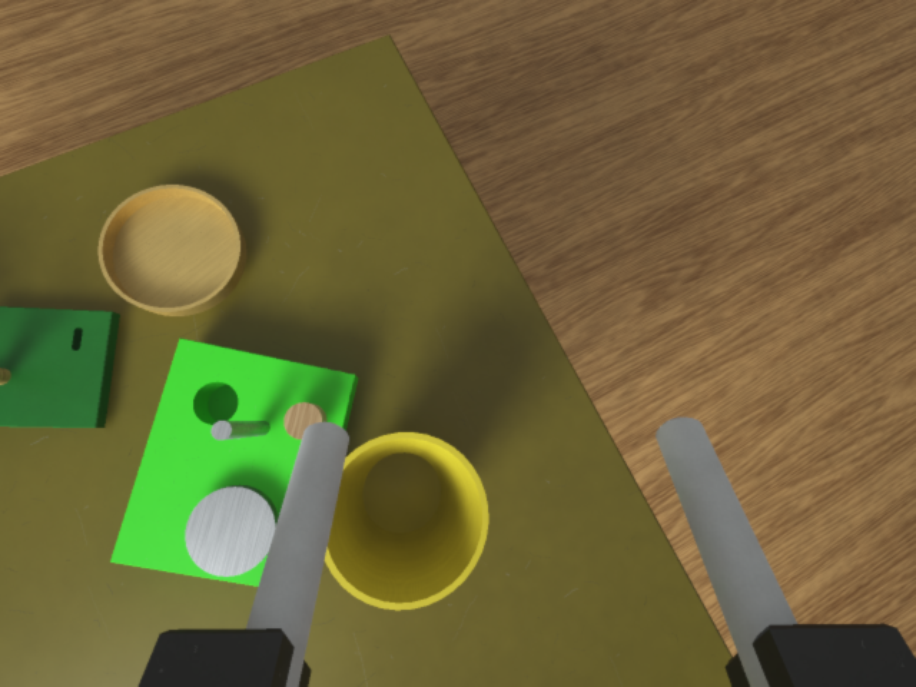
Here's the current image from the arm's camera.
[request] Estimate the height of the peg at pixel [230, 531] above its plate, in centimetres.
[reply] 0.9
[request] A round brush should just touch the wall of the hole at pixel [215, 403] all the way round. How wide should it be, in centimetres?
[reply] 2.5
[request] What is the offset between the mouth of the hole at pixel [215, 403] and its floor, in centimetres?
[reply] 2.3
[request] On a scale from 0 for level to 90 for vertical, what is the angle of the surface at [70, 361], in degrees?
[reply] 0
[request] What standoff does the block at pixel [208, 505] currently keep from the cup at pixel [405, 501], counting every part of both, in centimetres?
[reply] 1.3
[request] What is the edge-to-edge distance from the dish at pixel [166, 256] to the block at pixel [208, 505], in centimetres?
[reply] 2.0
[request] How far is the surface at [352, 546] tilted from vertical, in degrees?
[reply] 8
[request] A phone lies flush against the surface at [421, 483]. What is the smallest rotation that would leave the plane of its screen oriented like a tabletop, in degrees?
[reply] 0
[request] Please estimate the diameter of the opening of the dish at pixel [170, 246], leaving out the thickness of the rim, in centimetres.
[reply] 7.9
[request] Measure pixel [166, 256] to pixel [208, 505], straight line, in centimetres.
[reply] 16.2
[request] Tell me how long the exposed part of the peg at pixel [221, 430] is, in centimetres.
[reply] 6.8
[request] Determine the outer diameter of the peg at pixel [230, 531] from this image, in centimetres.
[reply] 4.7
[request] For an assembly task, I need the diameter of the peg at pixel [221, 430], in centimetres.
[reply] 0.9
